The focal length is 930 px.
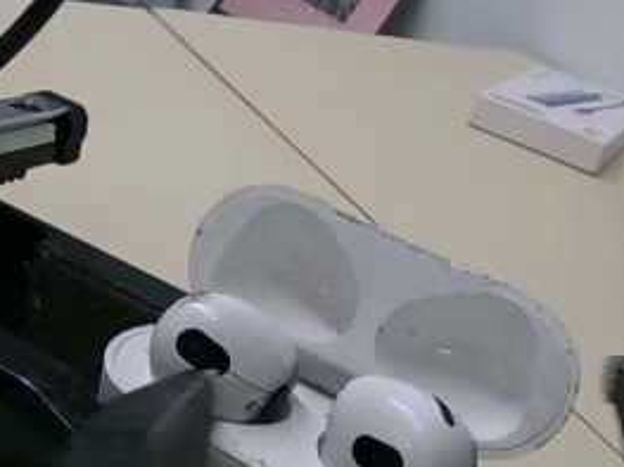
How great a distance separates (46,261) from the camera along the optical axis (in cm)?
15.1

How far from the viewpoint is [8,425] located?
0.104 m

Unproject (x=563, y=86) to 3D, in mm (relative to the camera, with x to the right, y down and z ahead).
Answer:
(216, -126, 801)

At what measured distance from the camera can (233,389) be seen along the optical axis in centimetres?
10.6

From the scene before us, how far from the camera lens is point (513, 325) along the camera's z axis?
0.106m

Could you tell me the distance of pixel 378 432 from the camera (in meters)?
0.099

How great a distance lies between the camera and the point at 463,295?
108 mm

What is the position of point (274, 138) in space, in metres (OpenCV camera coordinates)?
(-0.024, -0.059, 0.594)

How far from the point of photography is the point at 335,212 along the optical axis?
11.4cm

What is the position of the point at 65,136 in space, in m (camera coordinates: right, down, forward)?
(-0.048, -0.019, 0.184)

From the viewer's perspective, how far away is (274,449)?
104 mm

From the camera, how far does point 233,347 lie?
0.107m

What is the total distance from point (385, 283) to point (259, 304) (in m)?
0.017
